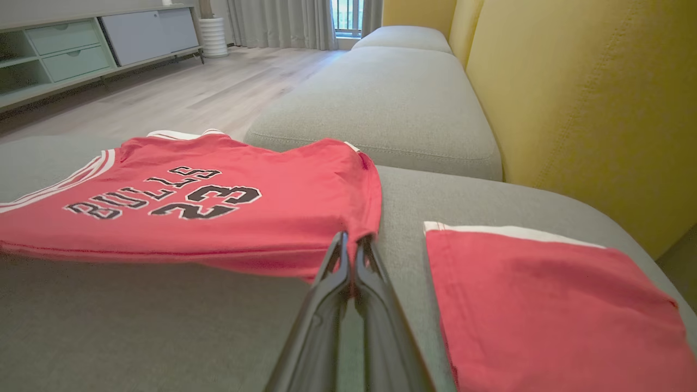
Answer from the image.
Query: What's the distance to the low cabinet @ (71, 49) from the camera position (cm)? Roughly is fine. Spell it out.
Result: one hundred fifty-four centimetres
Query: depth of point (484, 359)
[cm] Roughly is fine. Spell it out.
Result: fifteen centimetres
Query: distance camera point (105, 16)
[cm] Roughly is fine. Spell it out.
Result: one hundred sixty-seven centimetres
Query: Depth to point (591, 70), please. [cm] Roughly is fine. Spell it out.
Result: thirty-six centimetres
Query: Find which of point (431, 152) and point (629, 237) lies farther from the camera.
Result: point (431, 152)
